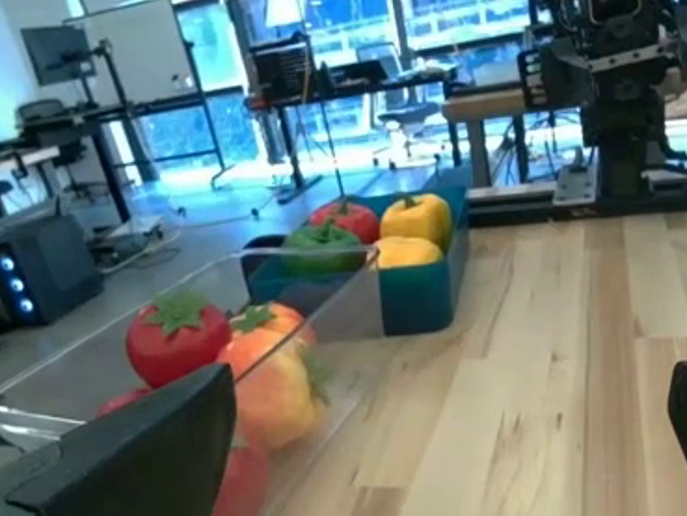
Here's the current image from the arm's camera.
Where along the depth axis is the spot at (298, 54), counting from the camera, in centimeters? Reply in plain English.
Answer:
From the viewpoint of this photo, the spot at (298, 54) is 411.8 centimeters away.
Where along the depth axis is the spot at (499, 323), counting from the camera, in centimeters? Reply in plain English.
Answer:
From the viewpoint of this photo, the spot at (499, 323) is 51.1 centimeters away.
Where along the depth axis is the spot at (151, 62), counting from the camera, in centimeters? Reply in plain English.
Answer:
From the viewpoint of this photo, the spot at (151, 62) is 444.7 centimeters away.
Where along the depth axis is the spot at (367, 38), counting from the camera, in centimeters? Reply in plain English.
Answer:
From the viewpoint of this photo, the spot at (367, 38) is 433.7 centimeters away.
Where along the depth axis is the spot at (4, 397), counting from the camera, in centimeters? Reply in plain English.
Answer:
From the viewpoint of this photo, the spot at (4, 397) is 34.8 centimeters away.
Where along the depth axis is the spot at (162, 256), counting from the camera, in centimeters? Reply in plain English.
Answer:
From the viewpoint of this photo, the spot at (162, 256) is 409.0 centimeters away.
